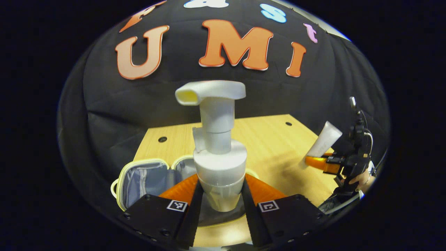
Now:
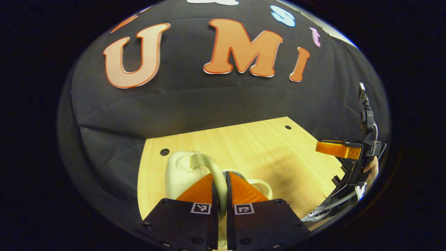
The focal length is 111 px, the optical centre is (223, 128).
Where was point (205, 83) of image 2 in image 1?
[201, 75]
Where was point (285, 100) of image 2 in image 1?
[283, 95]
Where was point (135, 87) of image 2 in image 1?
[141, 78]
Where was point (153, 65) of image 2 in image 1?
[156, 59]
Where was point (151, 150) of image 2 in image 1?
[150, 138]
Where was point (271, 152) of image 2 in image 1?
[268, 146]
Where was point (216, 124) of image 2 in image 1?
hidden
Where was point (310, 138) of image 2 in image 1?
[312, 135]
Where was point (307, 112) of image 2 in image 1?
[308, 108]
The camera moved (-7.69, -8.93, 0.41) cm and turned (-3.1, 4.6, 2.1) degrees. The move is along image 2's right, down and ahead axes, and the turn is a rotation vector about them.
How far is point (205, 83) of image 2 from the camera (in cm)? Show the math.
Same point in image 1: (201, 75)
Lens distortion: too large to triangulate
Depth by eye: about 44.6 cm
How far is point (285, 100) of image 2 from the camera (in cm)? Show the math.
Same point in image 1: (283, 95)
Lens distortion: too large to triangulate
Depth by eye: about 65.4 cm
